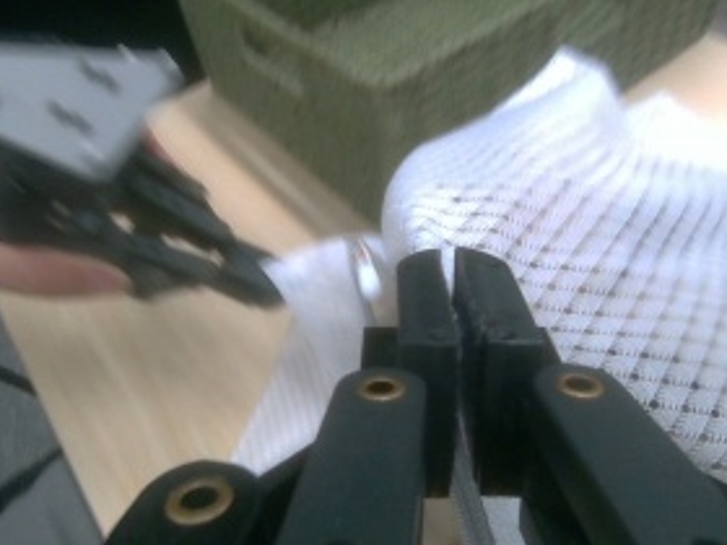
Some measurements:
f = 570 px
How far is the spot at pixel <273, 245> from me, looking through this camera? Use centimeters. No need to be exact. 38 cm
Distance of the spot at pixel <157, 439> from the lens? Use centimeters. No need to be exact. 31 cm
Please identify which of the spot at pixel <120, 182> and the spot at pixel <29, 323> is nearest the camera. the spot at pixel <120, 182>
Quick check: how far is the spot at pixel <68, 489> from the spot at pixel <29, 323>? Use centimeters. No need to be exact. 11 cm
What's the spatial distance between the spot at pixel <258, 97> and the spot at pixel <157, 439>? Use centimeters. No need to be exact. 25 cm
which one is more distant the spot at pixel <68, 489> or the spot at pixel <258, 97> the spot at pixel <258, 97>
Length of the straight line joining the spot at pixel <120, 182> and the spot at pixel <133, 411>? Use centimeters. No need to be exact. 14 cm
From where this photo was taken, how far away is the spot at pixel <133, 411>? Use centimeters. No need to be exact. 32 cm
